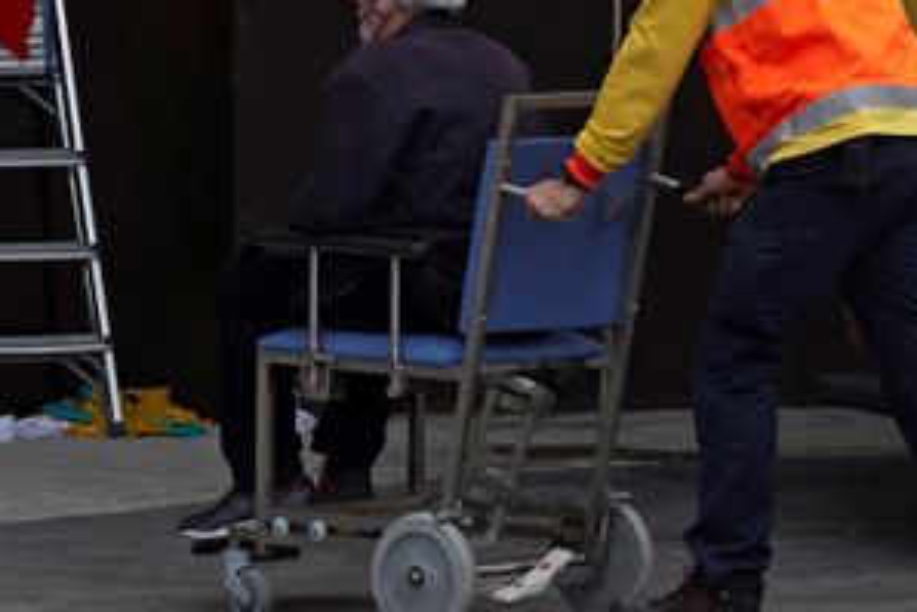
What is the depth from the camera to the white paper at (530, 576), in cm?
1618.6
